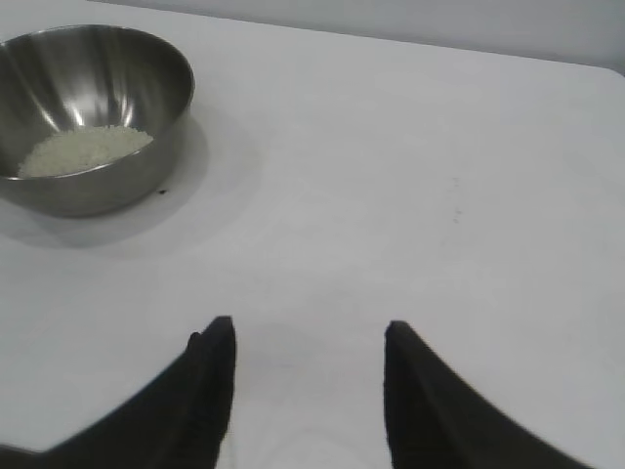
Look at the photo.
nearer the camera, the point at <59, 115> or the point at <348, 281>	The point at <348, 281>
the container at <88, 112> depth (from camera)	43cm
distance camera to the point at <294, 196>	40cm
the point at <299, 120>/the point at <224, 350> farther from lens	The point at <299, 120>
